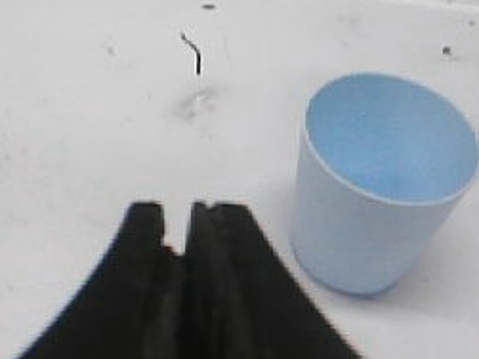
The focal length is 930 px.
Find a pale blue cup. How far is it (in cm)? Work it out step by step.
Position in the image: (390, 155)
Opposite edges: (366, 293), (402, 79)
Size in pixels = √((402 - 366)² + (293 - 79)²) = 217 px
Physical size ≈ 9.9 cm
Depth = focal length · physical size / size in pixels = 930 · 9.9 / 217 = 42.4 cm
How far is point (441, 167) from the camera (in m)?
0.43
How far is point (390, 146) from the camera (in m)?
0.45
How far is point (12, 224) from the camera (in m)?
0.44
